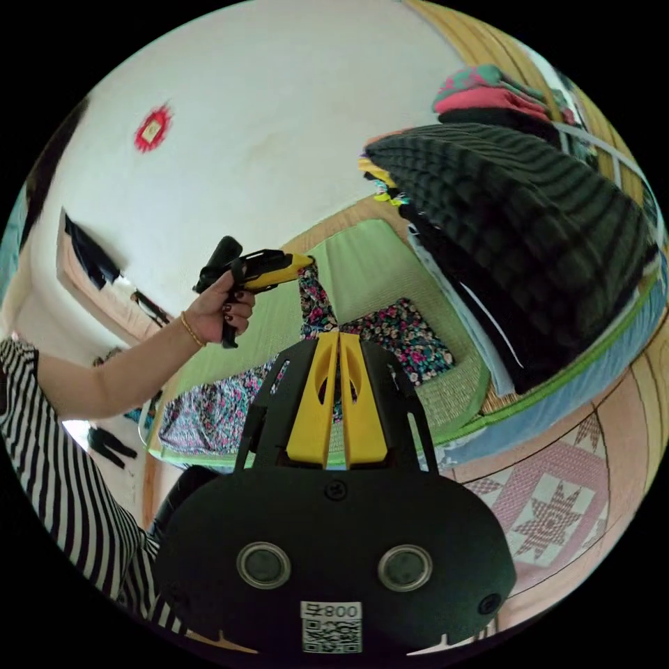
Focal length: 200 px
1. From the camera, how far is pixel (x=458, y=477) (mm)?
570 mm, roughly.
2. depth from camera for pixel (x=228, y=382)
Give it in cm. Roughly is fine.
The camera is 55 cm from pixel (x=228, y=382).
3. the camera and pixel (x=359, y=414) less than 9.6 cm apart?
yes
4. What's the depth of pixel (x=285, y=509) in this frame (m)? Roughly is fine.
Looks like 0.04 m.
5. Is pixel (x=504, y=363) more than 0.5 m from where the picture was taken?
no
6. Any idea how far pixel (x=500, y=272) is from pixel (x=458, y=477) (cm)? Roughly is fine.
roughly 79 cm
